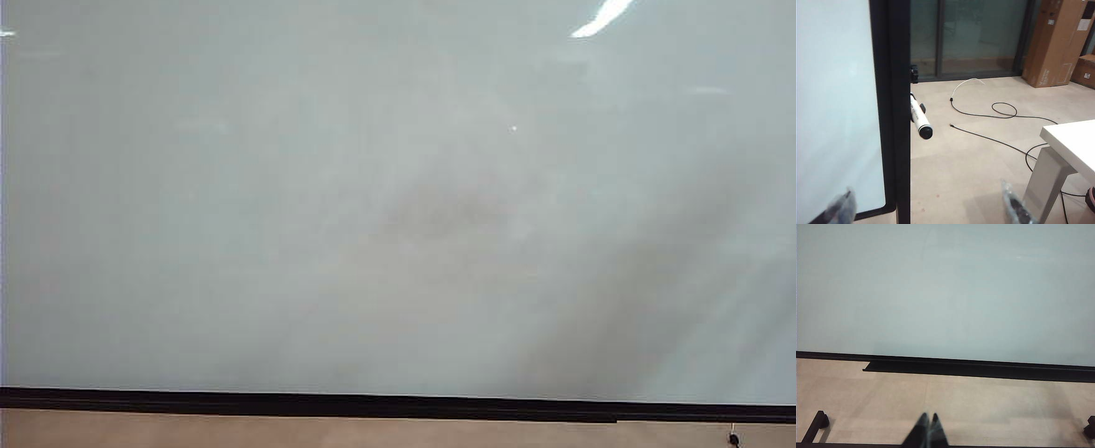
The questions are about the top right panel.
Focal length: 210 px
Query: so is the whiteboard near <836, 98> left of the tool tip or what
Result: Yes
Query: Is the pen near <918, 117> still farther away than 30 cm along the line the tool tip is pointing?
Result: No
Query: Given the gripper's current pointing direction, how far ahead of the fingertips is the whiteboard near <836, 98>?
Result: 13.9 cm
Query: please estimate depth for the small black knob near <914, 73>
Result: 24.2 cm
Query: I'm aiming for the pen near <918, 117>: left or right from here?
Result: Left
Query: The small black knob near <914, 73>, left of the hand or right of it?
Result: Left
